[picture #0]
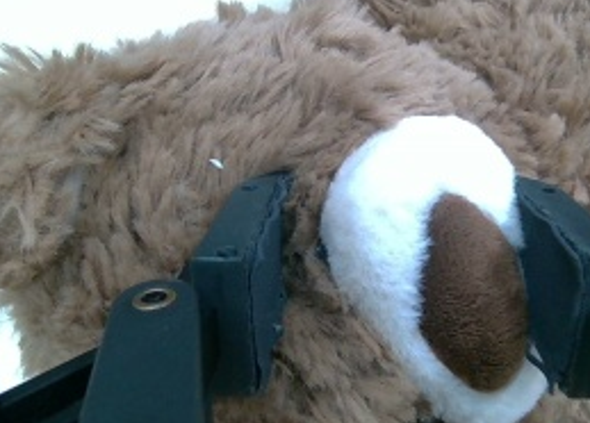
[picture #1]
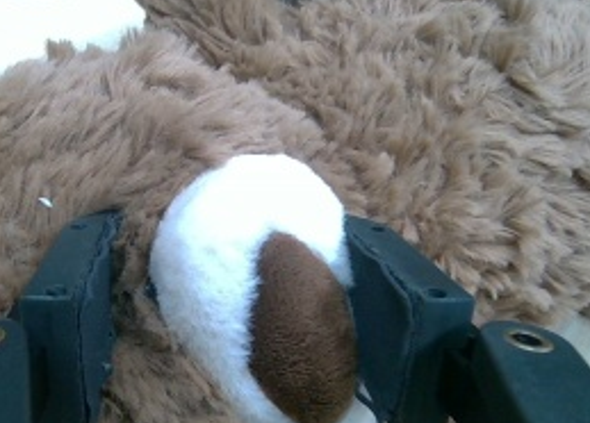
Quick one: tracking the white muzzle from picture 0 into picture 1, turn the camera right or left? Left.
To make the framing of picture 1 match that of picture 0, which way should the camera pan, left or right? Left.
